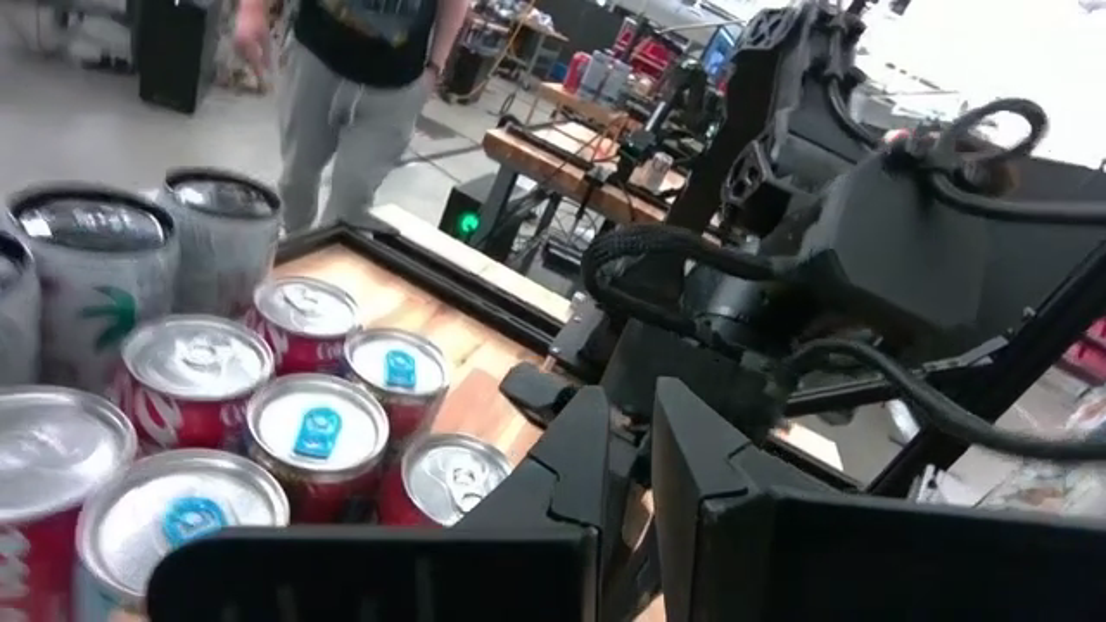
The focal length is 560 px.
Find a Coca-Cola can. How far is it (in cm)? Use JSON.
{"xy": [317, 422], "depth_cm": 21.6}
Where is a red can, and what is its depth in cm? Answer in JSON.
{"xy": [301, 317], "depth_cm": 28.5}
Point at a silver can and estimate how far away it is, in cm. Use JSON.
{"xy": [190, 491], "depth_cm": 17.2}
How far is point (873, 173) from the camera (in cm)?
20.4
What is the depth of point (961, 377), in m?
0.57
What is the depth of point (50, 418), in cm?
18.4
